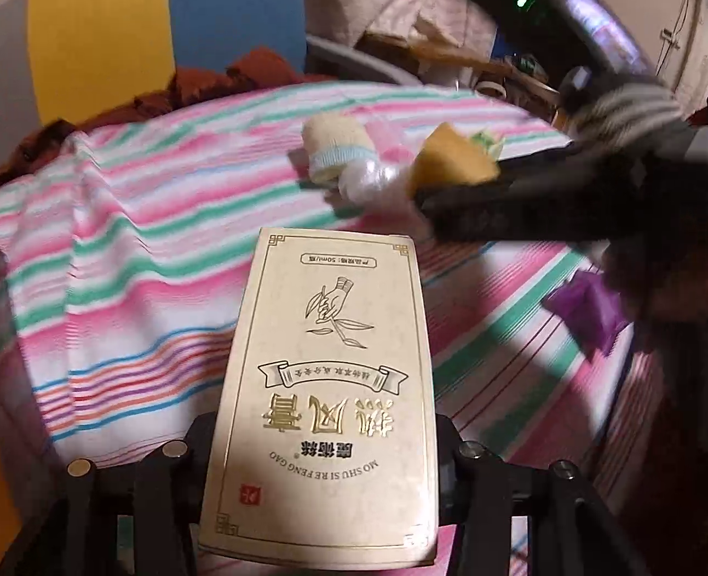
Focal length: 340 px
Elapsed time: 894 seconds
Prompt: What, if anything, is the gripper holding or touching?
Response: It is holding a cream-coloured box with gold and black print.

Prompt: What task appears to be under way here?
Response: Picking up or moving a box

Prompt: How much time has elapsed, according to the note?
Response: 894 seconds

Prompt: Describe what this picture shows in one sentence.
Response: A dark gripper is in front of a striped cloth surface with a printed cream box close to the camera, a few small items behind it, and another dark device at the right.

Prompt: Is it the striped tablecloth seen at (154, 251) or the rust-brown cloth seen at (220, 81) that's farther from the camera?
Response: rust-brown cloth

